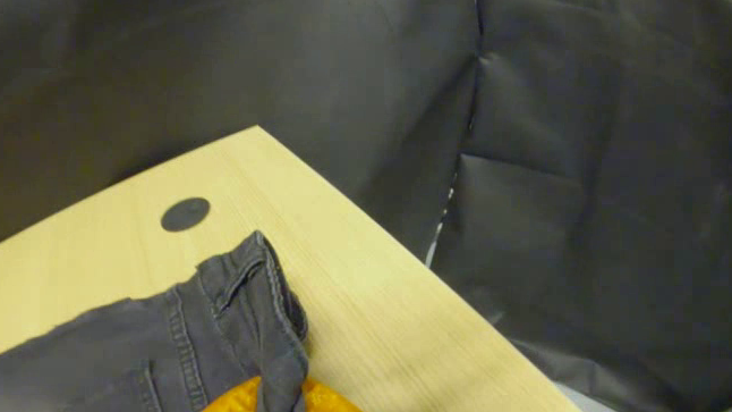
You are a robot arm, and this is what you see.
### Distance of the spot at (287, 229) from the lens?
Approx. 0.293 m

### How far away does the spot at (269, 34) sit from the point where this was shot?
Approx. 0.409 m

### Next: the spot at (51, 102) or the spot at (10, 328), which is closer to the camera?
The spot at (10, 328)

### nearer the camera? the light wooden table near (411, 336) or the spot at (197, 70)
The light wooden table near (411, 336)

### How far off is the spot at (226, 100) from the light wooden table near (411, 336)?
Approx. 0.391 m

